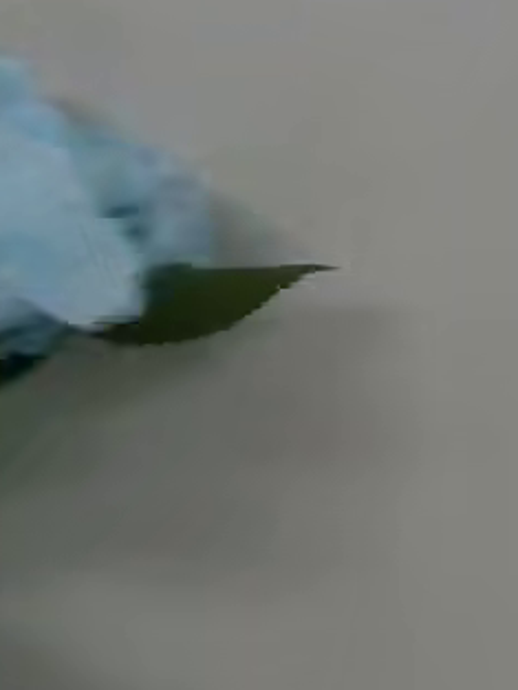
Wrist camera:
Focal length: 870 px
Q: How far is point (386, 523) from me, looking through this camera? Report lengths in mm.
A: 262 millimeters
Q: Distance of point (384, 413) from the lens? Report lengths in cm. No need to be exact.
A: 26 centimeters
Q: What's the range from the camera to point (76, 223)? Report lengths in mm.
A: 203 millimeters
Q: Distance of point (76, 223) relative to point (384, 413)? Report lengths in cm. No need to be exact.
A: 11 centimeters
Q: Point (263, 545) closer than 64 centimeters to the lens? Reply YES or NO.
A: YES
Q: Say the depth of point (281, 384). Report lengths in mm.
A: 271 millimeters
